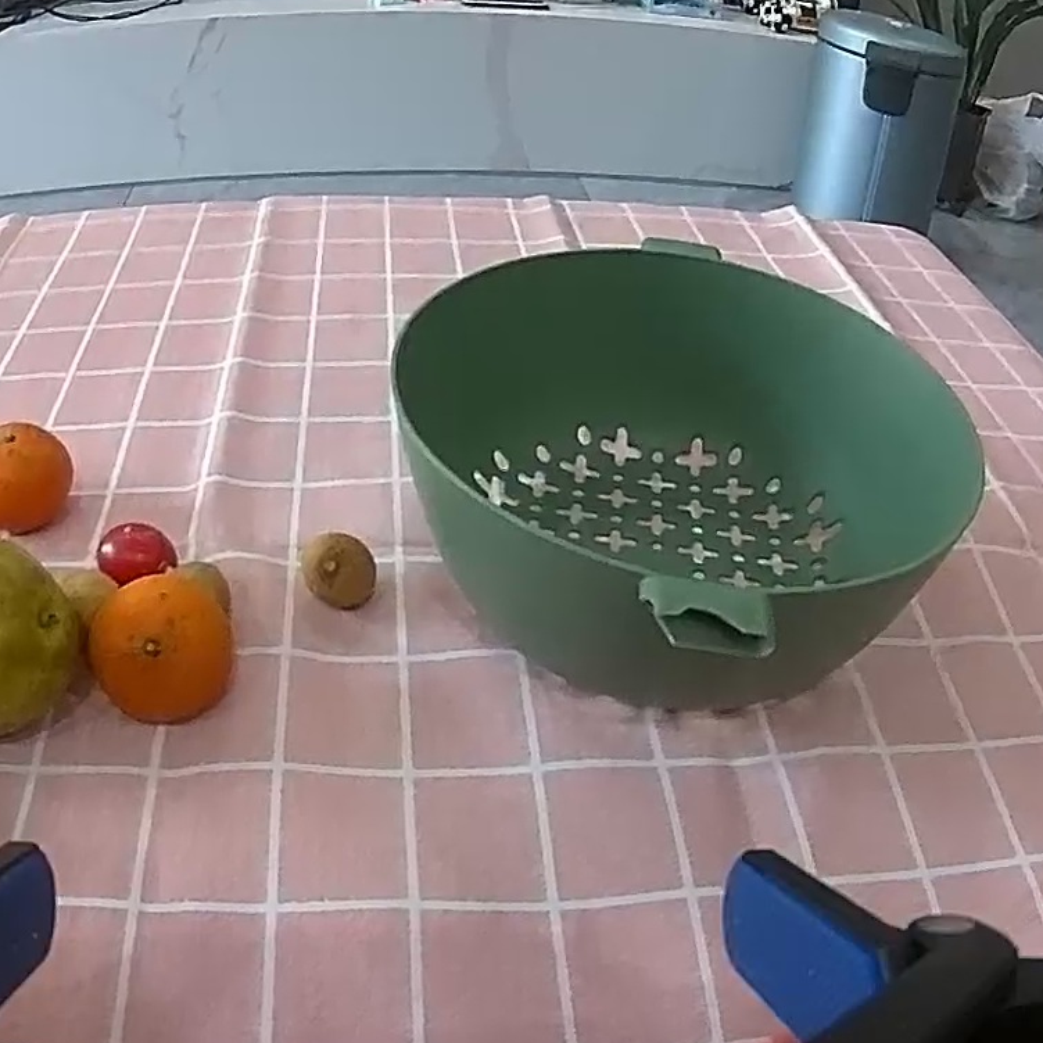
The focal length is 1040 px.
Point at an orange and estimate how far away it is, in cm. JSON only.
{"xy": [158, 641], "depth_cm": 29.0}
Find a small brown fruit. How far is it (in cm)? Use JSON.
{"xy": [336, 559], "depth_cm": 33.6}
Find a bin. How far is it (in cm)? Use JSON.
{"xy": [882, 83], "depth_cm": 123.6}
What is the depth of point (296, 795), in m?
0.29
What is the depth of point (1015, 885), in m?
0.26
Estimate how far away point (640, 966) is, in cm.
25.3
